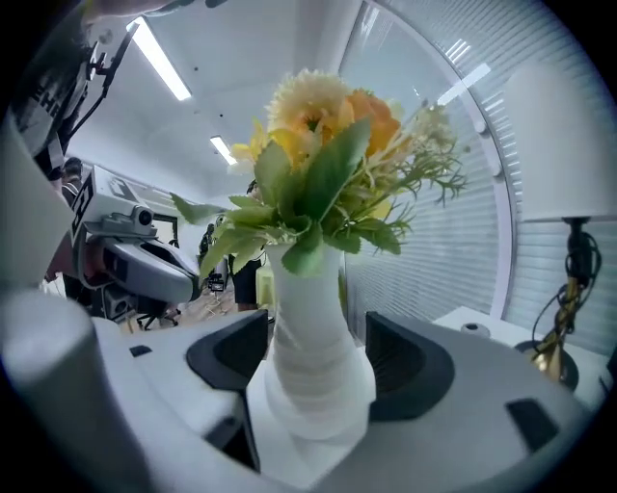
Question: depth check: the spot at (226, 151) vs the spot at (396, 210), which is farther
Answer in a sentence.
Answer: The spot at (226, 151) sits farther back.

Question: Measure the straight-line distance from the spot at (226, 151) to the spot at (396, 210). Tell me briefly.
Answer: Approximately 3.95 m.

